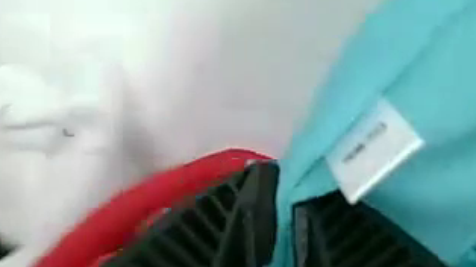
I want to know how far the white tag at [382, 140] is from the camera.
12 centimetres.
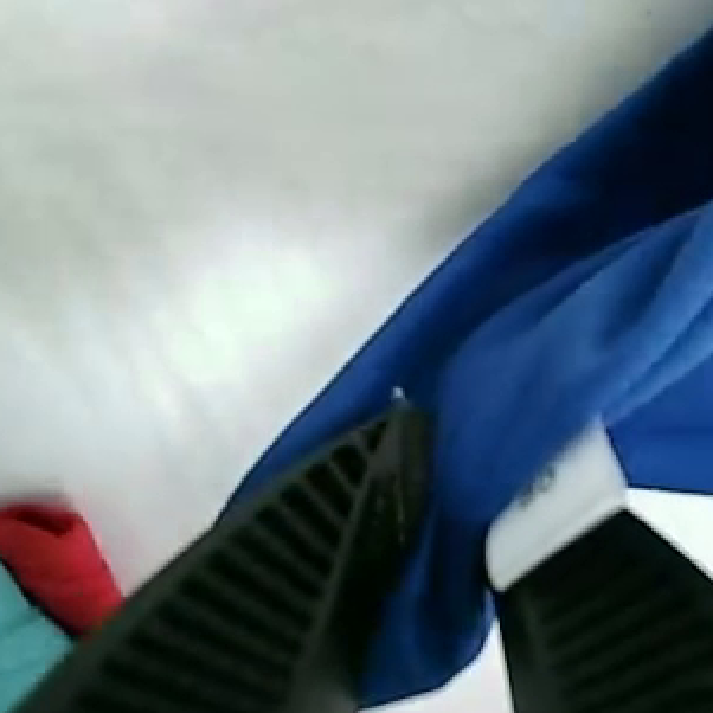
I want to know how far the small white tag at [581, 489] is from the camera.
11 centimetres.
